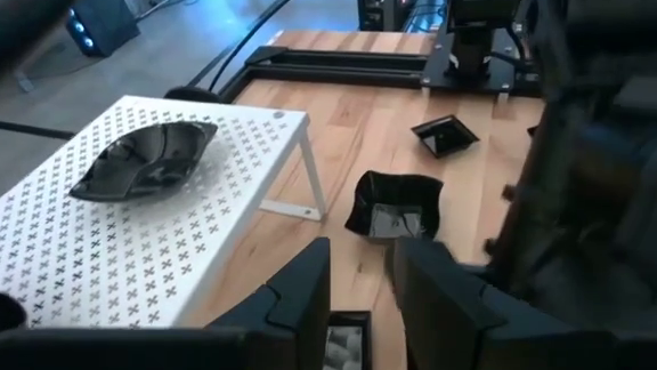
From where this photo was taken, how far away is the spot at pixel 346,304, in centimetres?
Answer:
Roughly 34 cm.
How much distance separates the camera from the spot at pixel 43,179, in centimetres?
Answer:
Roughly 31 cm.
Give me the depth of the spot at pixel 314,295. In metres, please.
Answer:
Roughly 0.07 m.
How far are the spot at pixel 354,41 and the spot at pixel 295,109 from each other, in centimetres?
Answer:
Roughly 23 cm.
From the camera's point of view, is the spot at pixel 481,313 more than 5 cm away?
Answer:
Yes.
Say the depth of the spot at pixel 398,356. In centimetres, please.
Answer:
Roughly 30 cm.
